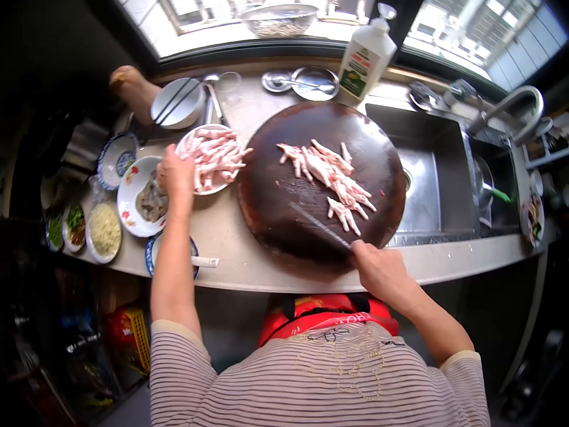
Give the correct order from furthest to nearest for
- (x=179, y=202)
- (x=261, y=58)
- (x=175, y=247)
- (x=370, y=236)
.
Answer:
(x=261, y=58) → (x=370, y=236) → (x=179, y=202) → (x=175, y=247)

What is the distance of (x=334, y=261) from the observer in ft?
1.413

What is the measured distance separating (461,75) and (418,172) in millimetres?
388

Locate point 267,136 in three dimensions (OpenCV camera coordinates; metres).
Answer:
(-0.036, -0.170, 0.465)

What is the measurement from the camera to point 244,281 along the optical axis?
18.78 inches

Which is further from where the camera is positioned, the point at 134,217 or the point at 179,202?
the point at 134,217

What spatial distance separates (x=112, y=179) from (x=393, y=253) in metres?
0.724

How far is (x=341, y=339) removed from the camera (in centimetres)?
24.7

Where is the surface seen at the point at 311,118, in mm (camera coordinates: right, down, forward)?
(63, -217, 470)

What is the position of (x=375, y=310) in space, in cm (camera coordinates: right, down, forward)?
(18.5, 19.7, 38.7)

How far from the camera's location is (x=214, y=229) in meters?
0.494

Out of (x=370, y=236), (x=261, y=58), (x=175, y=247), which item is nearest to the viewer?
(x=175, y=247)

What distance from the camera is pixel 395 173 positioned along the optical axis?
458mm

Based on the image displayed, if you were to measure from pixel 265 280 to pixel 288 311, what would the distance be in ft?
0.290

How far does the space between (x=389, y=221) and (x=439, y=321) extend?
0.247m

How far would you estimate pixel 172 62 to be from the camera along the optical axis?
465 mm

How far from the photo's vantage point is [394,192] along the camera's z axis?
0.452m

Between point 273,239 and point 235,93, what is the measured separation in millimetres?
399

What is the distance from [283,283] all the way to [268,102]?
434 millimetres

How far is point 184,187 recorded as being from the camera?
0.348 metres

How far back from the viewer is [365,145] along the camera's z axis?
46.0cm

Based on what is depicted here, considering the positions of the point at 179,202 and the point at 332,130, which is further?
the point at 332,130

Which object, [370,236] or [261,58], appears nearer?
[370,236]
